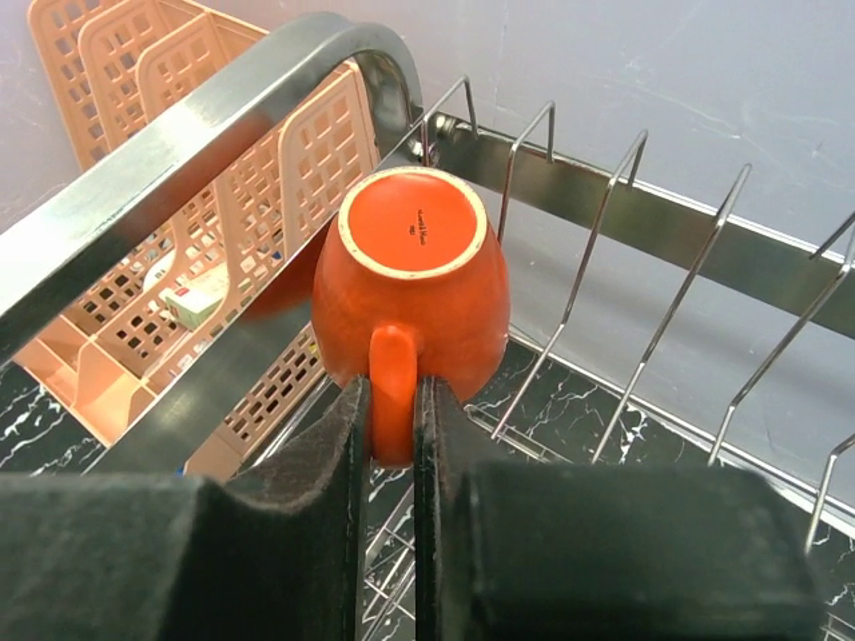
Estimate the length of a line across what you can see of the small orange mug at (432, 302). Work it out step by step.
True size: about 5.6 cm
Endpoints: (319, 347), (506, 274)
Size in pixels = sqrt((506 - 319)^2 + (347 - 274)^2) = 201 px
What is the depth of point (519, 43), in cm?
35.1
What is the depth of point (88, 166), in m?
0.562
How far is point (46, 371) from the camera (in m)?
0.540
